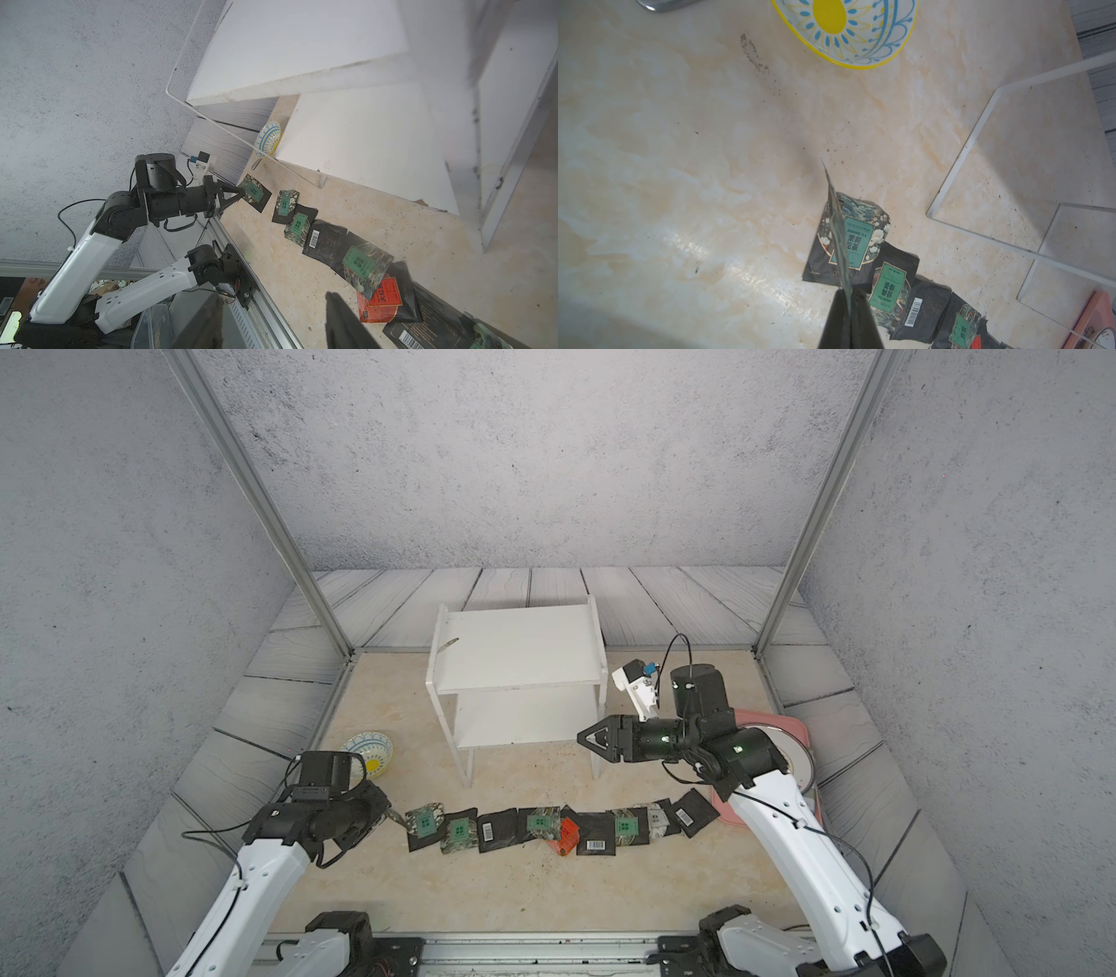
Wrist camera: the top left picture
How far must I translate sideways so my jaws align with the tea bag near (253, 191), in mm? Number only. Use signs: + is right.
=> -61
How far ahead of your fingertips is the tea bag near (253, 191), counting only the way the gripper faces, in mm? Number only.
=> 388
